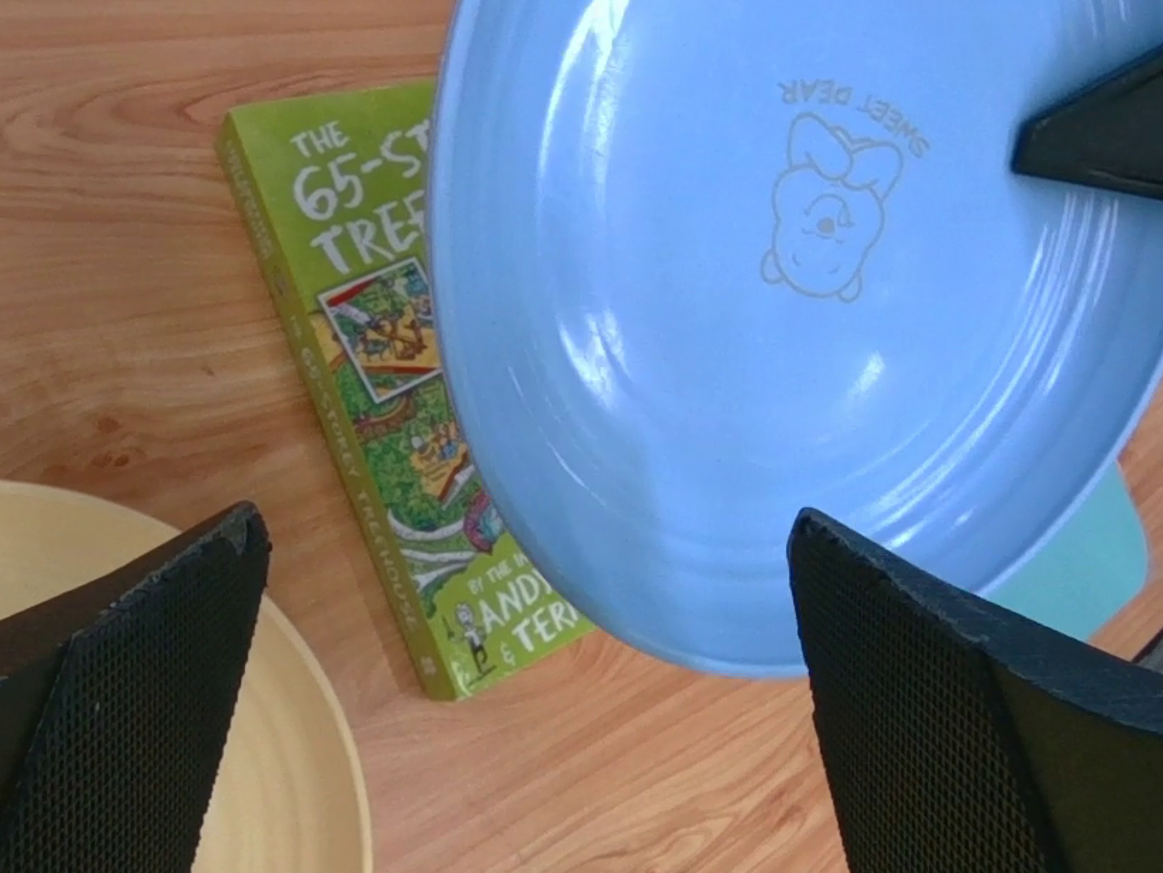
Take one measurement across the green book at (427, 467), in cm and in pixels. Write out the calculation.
Physical size: about 19.6 cm
Opposite edges: (318, 95), (490, 683)
Size in pixels = sqrt((490 - 318)^2 + (683 - 95)^2) = 613 px
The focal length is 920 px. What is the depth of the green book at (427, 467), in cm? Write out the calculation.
Depth = focal length * physical size / size in pixels = 920 * 19.6 / 613 = 29.4 cm
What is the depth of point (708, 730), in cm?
34.8
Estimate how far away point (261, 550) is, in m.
0.149
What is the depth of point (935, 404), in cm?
21.3
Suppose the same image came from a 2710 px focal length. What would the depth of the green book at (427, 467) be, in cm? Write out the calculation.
Depth = focal length * physical size / size in pixels = 2710 * 19.6 / 613 = 86.6 cm
